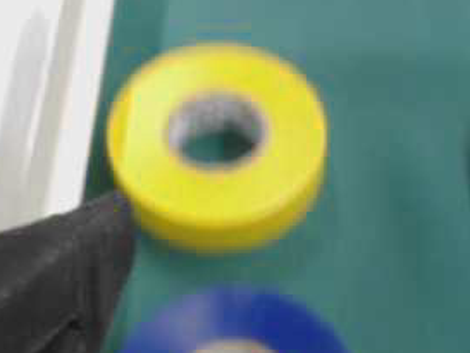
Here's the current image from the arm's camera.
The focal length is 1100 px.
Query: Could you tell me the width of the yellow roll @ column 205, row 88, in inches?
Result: 2.9
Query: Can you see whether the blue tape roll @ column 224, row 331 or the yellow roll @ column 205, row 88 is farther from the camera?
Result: yellow roll
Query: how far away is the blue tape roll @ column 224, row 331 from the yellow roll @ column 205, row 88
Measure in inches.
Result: 3.7
